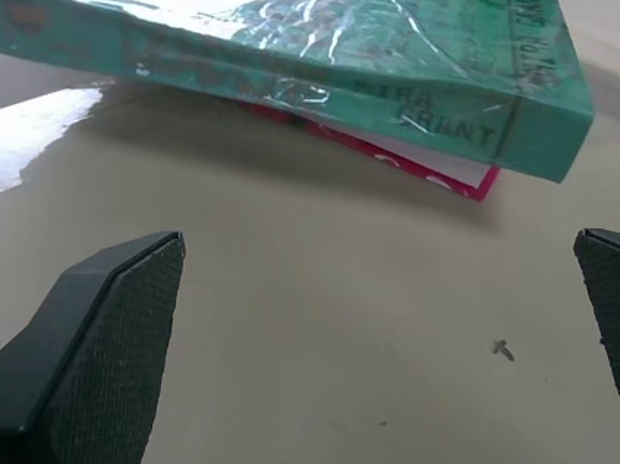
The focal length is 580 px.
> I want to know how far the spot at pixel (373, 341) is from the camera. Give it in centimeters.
18.0 cm
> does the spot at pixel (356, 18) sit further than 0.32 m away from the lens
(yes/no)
no
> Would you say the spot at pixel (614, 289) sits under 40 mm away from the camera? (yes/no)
no
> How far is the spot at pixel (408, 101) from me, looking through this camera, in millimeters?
206 mm
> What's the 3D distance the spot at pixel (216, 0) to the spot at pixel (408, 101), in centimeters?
9.0 cm
